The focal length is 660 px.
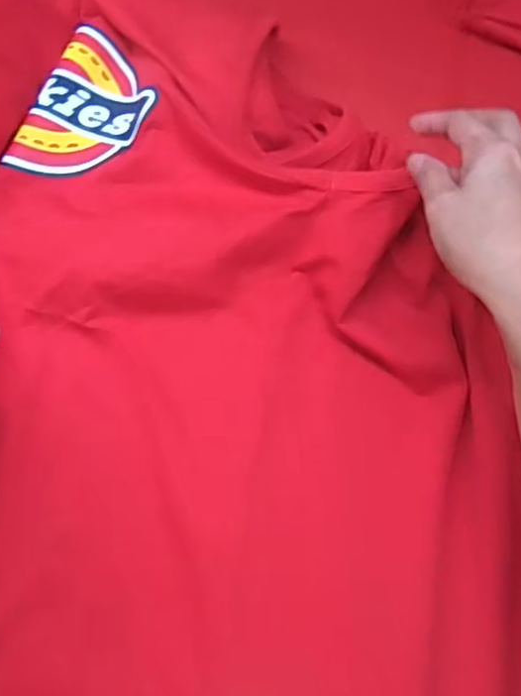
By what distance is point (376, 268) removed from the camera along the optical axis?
1.556ft

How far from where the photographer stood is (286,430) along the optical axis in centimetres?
46.1

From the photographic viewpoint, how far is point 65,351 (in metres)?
0.452

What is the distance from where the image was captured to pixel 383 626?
43.6cm

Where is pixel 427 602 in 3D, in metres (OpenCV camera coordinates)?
(0.094, 0.144, 0.438)

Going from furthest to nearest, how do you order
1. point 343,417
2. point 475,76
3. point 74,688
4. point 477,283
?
point 475,76 → point 343,417 → point 74,688 → point 477,283

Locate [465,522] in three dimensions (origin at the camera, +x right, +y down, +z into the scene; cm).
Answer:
(12.1, 10.1, 44.9)

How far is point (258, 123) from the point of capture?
1.609 ft

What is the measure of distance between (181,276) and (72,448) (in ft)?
0.448

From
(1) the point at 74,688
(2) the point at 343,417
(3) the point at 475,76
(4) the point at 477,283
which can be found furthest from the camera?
(3) the point at 475,76

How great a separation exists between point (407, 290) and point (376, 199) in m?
0.066

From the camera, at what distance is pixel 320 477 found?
0.456m

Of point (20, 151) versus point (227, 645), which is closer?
point (227, 645)

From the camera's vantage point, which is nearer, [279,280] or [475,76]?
[279,280]

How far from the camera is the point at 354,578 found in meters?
0.443

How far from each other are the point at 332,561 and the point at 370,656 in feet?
0.171

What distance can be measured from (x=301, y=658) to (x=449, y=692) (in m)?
0.081

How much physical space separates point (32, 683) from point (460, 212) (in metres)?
0.356

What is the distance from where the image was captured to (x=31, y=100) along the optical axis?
49.3 cm

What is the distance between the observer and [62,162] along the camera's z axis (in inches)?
19.70

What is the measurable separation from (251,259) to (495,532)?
8.86 inches

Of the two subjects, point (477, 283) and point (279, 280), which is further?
point (279, 280)

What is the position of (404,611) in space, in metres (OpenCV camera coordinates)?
(0.081, 0.150, 0.437)
